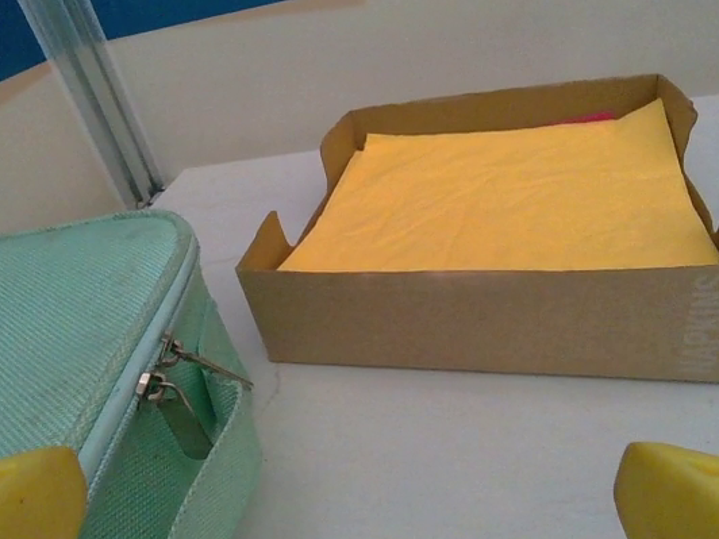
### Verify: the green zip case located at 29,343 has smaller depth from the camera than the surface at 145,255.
yes

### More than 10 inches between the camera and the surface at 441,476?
no

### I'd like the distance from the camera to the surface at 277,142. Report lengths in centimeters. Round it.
about 53 centimeters

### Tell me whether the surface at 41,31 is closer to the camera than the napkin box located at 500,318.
no

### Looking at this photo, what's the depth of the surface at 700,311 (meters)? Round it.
about 0.19 meters

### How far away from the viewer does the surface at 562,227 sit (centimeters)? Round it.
about 27 centimeters

